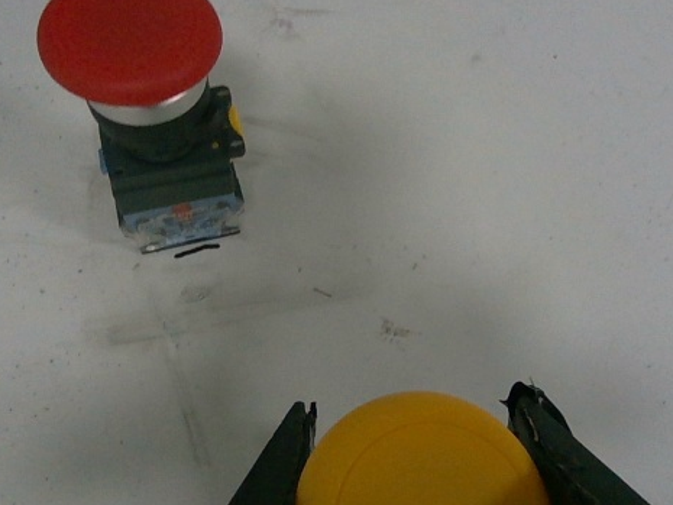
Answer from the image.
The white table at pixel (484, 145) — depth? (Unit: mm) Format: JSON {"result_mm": 218}
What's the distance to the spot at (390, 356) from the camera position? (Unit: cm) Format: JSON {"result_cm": 17.8}
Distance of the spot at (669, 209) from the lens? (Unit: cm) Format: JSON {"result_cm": 21.2}
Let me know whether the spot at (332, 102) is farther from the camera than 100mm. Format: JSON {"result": true}
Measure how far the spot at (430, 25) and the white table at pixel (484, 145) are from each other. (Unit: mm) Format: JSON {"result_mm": 63}
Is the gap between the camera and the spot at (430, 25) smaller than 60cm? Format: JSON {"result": true}
